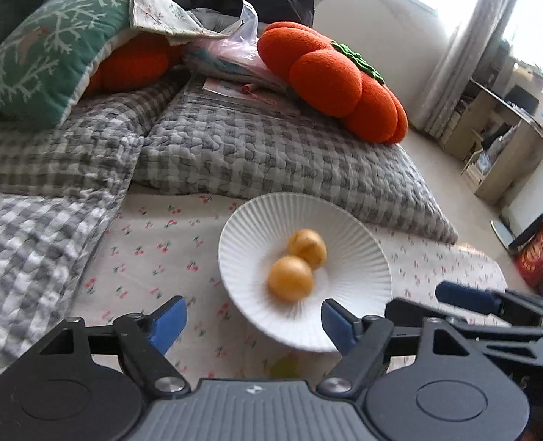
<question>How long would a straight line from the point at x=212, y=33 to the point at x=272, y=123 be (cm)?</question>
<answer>roughly 23.5 centimetres</answer>
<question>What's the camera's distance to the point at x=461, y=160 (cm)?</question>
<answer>Its depth is about 204.6 centimetres.</answer>
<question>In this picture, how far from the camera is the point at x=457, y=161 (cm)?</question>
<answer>Depth: 199.9 centimetres.</answer>
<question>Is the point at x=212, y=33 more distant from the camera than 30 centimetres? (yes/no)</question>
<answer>yes</answer>
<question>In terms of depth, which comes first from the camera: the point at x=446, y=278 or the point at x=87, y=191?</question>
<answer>The closer one is the point at x=87, y=191.</answer>
